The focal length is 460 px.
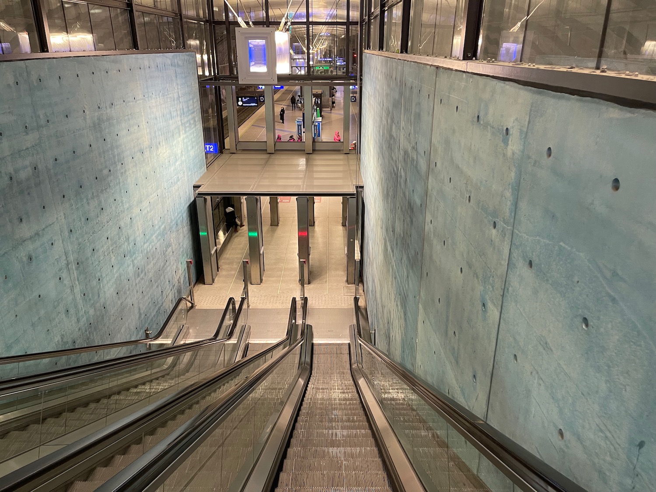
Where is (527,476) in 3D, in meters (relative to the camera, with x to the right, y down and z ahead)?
(0.60, 0.69, 1.39)

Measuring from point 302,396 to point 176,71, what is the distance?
9.33 meters

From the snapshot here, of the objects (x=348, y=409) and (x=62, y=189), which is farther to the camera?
(x=62, y=189)

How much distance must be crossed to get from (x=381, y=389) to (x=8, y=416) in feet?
10.7

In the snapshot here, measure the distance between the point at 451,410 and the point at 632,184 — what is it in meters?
1.27

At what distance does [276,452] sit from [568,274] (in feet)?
8.00

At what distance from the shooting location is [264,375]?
344cm

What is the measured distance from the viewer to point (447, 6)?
12.3 ft

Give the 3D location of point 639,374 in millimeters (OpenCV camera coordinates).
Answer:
(870, 358, 1292)

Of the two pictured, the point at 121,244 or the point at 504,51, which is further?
the point at 121,244

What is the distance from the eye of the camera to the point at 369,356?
582cm

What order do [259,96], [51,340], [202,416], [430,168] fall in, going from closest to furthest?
1. [202,416]
2. [430,168]
3. [51,340]
4. [259,96]

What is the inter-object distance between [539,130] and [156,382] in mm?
5083

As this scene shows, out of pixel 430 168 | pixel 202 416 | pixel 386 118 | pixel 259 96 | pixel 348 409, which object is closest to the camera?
pixel 202 416

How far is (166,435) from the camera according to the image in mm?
2064

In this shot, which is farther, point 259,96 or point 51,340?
point 259,96

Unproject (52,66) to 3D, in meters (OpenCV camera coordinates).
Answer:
(-3.56, -2.32, 5.97)

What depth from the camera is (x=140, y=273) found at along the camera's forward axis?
888 cm

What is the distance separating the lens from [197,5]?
14508 mm

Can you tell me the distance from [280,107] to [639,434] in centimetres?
2510

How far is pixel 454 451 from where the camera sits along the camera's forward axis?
2.28 m

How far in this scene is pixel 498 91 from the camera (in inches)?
92.0

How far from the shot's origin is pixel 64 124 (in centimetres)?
627
